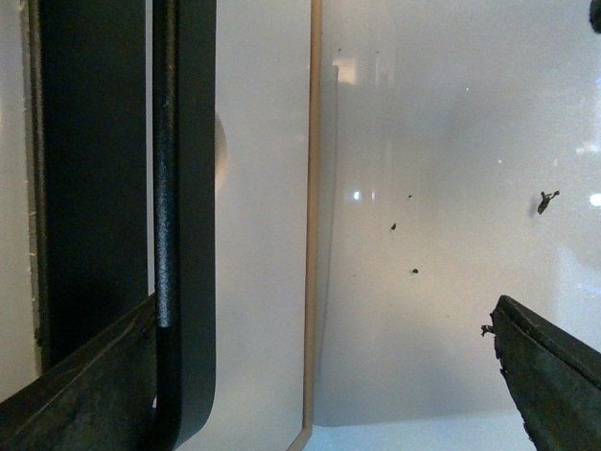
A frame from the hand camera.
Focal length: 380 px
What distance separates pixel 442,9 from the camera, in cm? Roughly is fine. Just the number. 21
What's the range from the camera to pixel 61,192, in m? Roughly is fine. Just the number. 0.09
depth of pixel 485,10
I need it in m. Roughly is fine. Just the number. 0.20
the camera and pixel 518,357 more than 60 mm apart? Yep.
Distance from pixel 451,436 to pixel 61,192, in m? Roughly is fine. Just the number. 0.23
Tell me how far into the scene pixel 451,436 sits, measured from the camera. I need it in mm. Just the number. 218
